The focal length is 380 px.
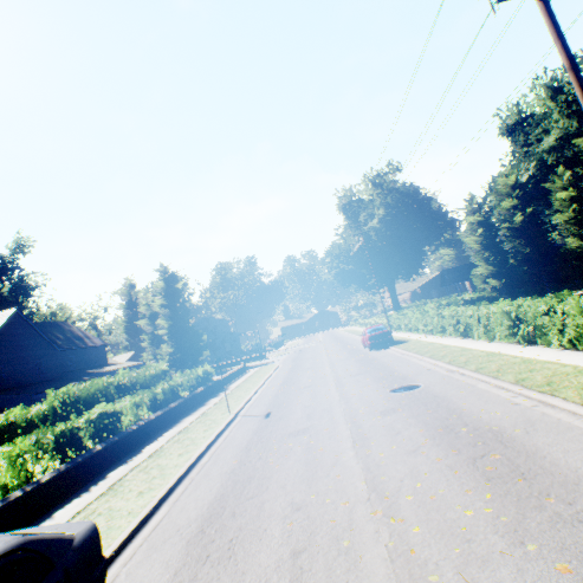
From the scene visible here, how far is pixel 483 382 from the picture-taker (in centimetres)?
1207

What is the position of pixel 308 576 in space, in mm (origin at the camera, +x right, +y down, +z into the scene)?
(186, 3460, 4919)

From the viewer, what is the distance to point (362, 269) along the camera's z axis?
5871cm

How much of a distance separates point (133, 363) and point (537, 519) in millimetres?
48333

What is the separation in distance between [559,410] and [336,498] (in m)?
5.14

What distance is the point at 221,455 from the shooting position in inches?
434

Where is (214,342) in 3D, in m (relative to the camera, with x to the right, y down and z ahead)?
(-14.93, 9.58, 73.06)

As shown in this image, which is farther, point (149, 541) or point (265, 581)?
point (149, 541)

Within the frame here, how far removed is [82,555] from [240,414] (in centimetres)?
1211

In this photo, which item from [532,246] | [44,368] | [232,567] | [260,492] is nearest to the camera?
[232,567]

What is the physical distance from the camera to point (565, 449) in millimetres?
6602

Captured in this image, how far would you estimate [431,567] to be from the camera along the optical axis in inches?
181

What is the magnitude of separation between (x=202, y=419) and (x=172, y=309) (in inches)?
1449

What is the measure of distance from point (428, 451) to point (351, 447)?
1861 mm

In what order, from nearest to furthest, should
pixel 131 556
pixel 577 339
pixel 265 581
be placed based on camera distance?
1. pixel 265 581
2. pixel 131 556
3. pixel 577 339

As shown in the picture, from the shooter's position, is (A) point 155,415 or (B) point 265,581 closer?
(B) point 265,581

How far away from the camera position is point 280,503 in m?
7.10

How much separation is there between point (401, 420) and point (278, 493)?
4125 mm

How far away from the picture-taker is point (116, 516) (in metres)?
8.07

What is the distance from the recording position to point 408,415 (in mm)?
10479

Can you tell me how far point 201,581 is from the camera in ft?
17.5

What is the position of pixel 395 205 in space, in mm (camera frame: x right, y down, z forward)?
(15133, -12792, 55480)

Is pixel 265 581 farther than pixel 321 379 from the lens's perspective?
No
